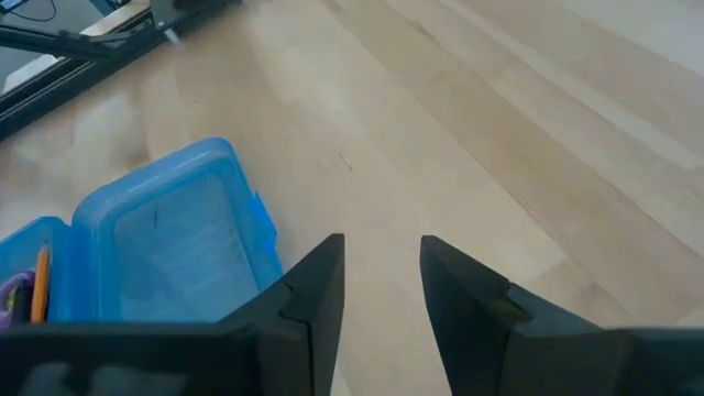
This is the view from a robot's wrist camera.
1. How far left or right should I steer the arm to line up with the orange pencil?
Left by 9.2 inches
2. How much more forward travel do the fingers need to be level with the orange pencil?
4.5 inches
